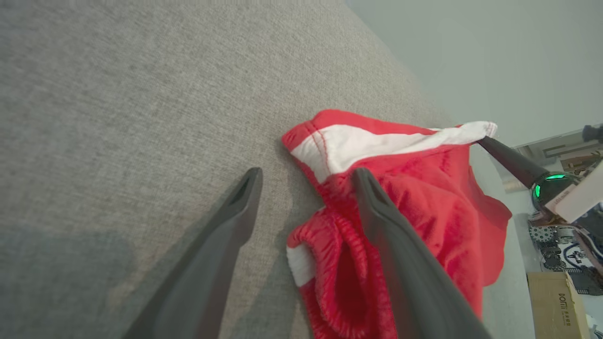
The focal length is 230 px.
Operator: How far is the spot at pixel (529, 108) from me, looking through this camera? A rough figure will do.
Robot: About 76 cm
Operator: Work out whether the spot at pixel (112, 258) or the spot at pixel (548, 327) is the more distant one.
Robot: The spot at pixel (548, 327)
Operator: Estimate how far from the lens the spot at pixel (307, 310) is. A rough figure will do.
Robot: About 11 cm
Operator: What is the depth value of the spot at pixel (366, 28)? A rough figure will do.
Robot: About 27 cm
Operator: What's the camera's distance to the spot at pixel (263, 106)? A rough figure will do.
Robot: About 13 cm
Operator: Is the spot at pixel (130, 288) at less than 12 cm from the camera?
Robot: Yes
